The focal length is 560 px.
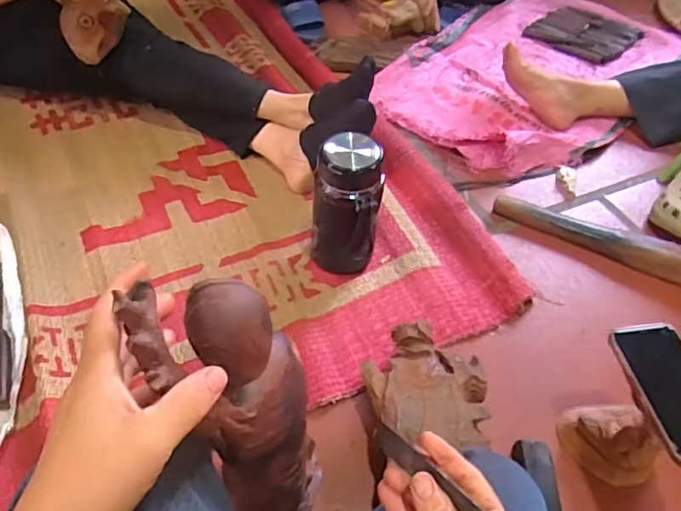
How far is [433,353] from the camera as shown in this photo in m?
0.71

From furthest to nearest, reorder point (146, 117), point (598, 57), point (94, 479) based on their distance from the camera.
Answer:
point (598, 57), point (146, 117), point (94, 479)

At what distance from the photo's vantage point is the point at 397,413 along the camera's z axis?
2.079 feet

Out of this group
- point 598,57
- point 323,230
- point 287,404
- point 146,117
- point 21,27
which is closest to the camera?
point 287,404

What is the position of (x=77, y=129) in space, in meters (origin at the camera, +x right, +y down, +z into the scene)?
(-0.490, -0.235, 1.050)

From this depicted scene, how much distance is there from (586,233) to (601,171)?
23.6 centimetres

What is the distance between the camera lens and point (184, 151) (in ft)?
3.35

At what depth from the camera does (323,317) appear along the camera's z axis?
2.679 feet

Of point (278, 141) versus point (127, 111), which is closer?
point (278, 141)

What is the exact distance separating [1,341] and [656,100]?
4.036ft

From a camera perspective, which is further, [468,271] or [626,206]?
[626,206]

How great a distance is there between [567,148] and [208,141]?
2.176 feet

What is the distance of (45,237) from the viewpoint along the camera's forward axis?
2.841ft

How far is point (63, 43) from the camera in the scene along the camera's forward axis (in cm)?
96.5

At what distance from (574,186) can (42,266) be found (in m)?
0.89

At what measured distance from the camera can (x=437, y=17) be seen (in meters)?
1.30

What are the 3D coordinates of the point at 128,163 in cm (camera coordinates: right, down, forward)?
(-37.1, -16.1, 99.1)

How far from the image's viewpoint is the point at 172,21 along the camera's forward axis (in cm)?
129.2

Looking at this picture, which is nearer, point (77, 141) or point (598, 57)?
point (77, 141)

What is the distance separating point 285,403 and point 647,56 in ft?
4.33

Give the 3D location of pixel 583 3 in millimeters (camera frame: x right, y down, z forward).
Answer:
(614, -636, 1426)

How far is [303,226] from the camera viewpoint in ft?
3.06

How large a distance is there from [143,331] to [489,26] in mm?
1303
